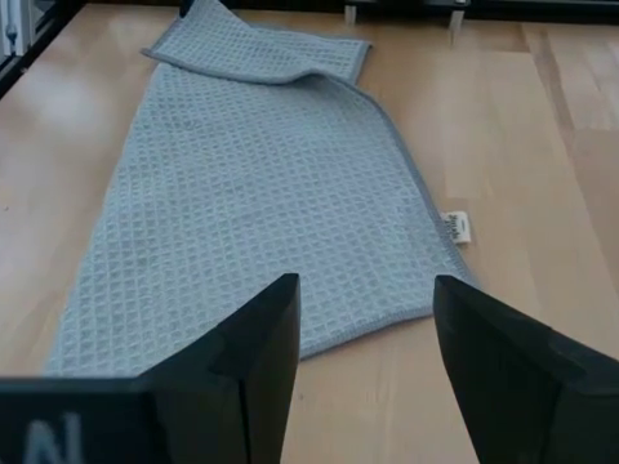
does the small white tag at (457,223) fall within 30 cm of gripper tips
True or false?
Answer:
True
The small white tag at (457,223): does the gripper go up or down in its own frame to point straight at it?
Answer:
Down
